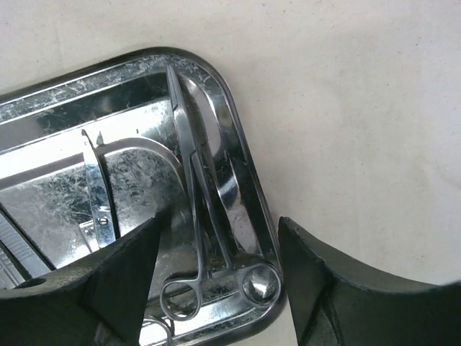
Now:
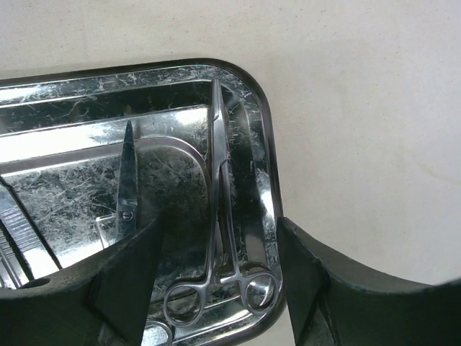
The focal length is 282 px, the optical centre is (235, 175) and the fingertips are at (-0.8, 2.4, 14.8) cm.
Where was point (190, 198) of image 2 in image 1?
[166, 196]
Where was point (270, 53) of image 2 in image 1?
[252, 55]
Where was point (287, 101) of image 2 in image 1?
[274, 108]
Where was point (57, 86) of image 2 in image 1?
[15, 105]
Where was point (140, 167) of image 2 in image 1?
[109, 172]
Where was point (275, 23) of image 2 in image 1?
[257, 21]
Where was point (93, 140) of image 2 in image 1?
[61, 151]
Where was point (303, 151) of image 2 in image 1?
[294, 161]
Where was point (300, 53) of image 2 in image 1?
[288, 53]
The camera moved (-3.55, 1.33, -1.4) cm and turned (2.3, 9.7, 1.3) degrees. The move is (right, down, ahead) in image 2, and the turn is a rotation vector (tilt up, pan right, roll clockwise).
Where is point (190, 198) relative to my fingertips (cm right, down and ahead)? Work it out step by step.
Match in image 1: (166, 196)
Lens distortion: small
Corrected for the turn = (166, 196) rotated by (-2.3, -9.7, -1.3) degrees = (113, 211)
Parallax in x = 113 - 190 = -77 px
Pixels from centre = 113 - 235 = -122 px
Depth = (focal length * move right - pixels from centre * move ahead) / parallax = (282 * (-3.55) - (-122) * (-1.4)) / (-77) = (-1001.1 - 170.8) / (-77) = -1171.9 / (-77) = 15.2 cm
Right of the camera = (x - centre x) * depth / focal length = (190 - 235) * 15.2 / 282 = -2.4 cm
Down from the camera = (y - centre y) * depth / focal length = (198 - 175) * 15.2 / 282 = 1.2 cm
From the fingertips = (right, down, depth) - fingertips = (-2.4, 1.2, 15.2) - (-0.8, 2.4, 14.8) = (-1.6, -1.2, 0.4) cm
Would closing now pinch that exact spot? maybe
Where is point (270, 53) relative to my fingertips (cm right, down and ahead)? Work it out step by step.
Match in image 1: (252, 55)
Lens distortion: small
Corrected for the turn = (252, 55) rotated by (-2.3, -9.7, -1.3) degrees = (202, 68)
Parallax in x = 202 - 270 = -68 px
Pixels from centre = 202 - 235 = -33 px
Depth = (focal length * move right - pixels from centre * move ahead) / parallax = (282 * (-3.55) - (-33) * (-1.4)) / (-68) = (-1001.1 - 46.2) / (-68) = -1047.3 / (-68) = 15.4 cm
Right of the camera = (x - centre x) * depth / focal length = (270 - 235) * 15.4 / 282 = 1.9 cm
Down from the camera = (y - centre y) * depth / focal length = (53 - 175) * 15.4 / 282 = -6.7 cm
From the fingertips = (right, down, depth) - fingertips = (1.9, -6.7, 15.4) - (-0.8, 2.4, 14.8) = (2.7, -9.1, 0.6) cm
Would closing now pinch that exact spot? no
